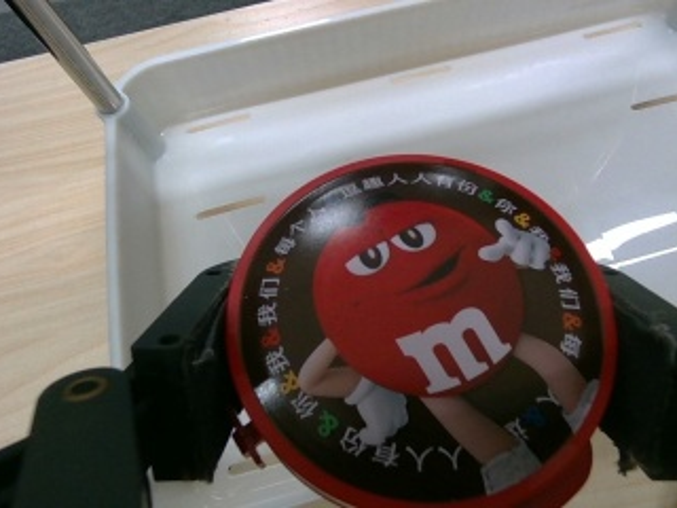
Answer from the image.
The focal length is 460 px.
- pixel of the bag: not in view
- camera-to-point <606, 66> distance: 24 centimeters
- depth of point <561, 250>: 8 centimeters
